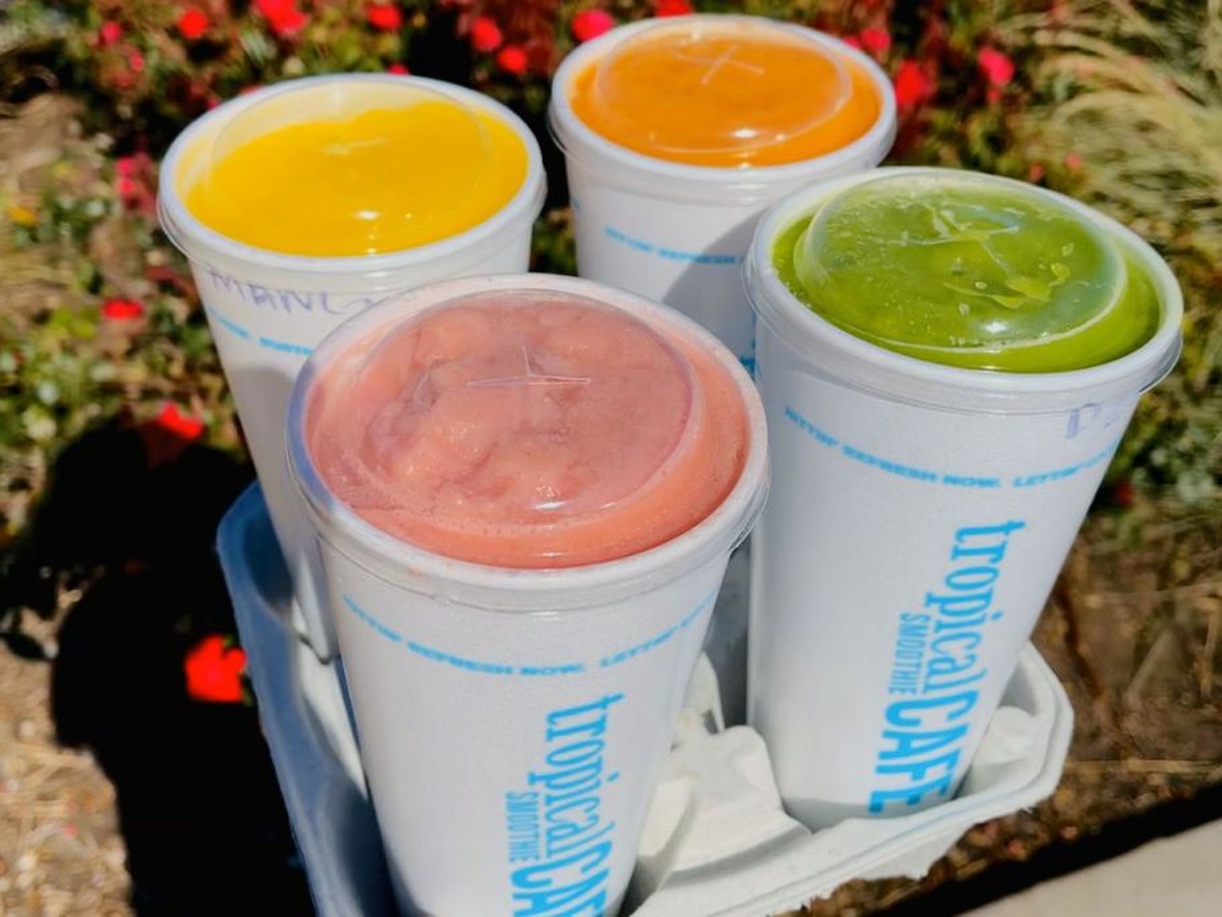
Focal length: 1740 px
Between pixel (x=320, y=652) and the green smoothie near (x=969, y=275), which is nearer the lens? green smoothie near (x=969, y=275)
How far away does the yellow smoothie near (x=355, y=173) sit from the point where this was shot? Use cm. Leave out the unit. 43.1
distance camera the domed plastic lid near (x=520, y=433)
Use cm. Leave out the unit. 35.2
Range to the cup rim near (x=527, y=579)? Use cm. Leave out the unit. 33.1
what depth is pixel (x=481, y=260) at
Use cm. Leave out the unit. 41.7
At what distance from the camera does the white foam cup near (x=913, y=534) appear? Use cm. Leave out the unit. 39.7
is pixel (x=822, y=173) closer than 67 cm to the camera yes
